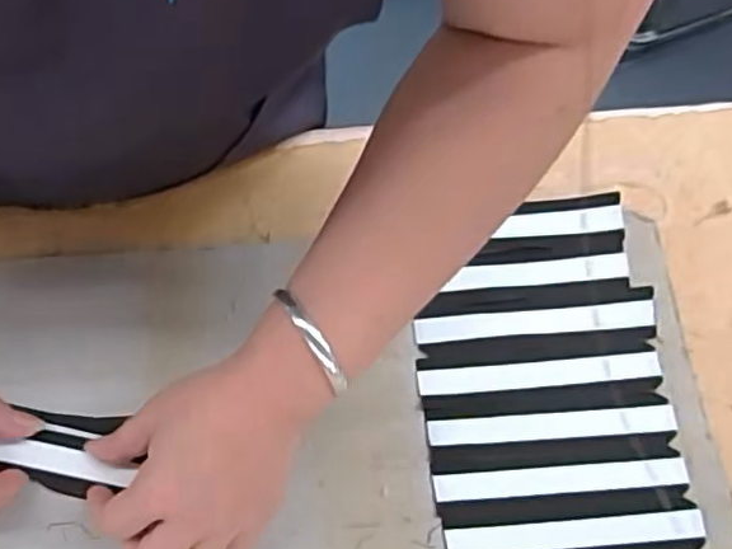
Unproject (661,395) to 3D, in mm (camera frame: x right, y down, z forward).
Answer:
(165, 76, 477)

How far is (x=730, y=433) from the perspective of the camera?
476 millimetres

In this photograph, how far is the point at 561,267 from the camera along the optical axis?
1.702 feet

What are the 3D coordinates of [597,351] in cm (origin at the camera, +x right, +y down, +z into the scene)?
(13.7, 5.3, 50.6)

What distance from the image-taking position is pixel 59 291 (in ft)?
1.388

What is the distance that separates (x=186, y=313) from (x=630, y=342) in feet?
0.888

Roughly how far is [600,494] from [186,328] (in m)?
0.274

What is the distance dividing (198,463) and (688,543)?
28.3 cm

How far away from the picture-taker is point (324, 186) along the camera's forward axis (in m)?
0.496

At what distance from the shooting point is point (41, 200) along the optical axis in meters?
0.427

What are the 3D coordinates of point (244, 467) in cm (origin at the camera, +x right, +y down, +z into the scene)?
(-5.8, 9.2, 34.1)

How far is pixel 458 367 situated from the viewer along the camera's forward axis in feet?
1.747

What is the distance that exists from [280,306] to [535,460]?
24.5cm

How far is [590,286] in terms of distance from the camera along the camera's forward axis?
51.7 centimetres

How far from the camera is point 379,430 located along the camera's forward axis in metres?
0.433

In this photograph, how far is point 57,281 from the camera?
0.426 metres

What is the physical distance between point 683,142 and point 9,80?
432 mm
